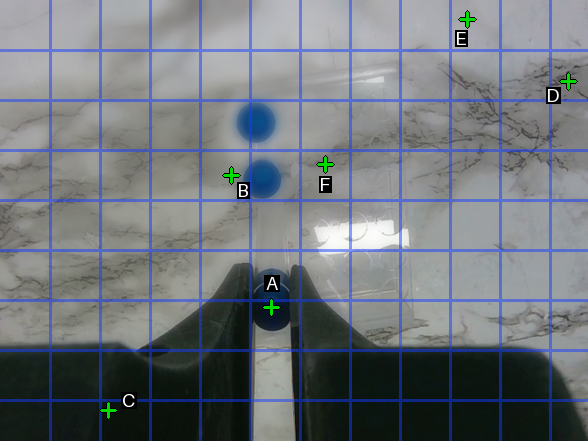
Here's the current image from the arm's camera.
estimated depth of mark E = 8.1 in
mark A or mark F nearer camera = mark A
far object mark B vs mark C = mark B
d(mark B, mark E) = 5.8 in
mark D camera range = 8.6 in
